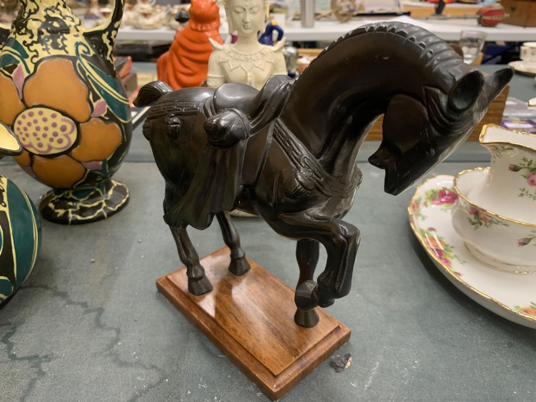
Looking at the horse saddle, how wide is it, in millimeters? Leave out the unit. -> 49
How far does the horse saddle extend at its longest, in millimeters? Leave out the unit. -> 77
wondering how long the carved saddle blanket is
Measure in millimeters. Leave out the unit. -> 121
In terms of depth, which comes first from the camera: the carved saddle blanket or the horse mane? -> horse mane
